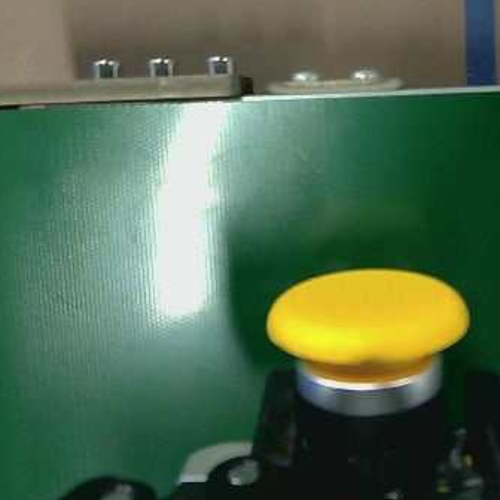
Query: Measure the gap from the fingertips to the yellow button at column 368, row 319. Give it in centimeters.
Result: 3.1
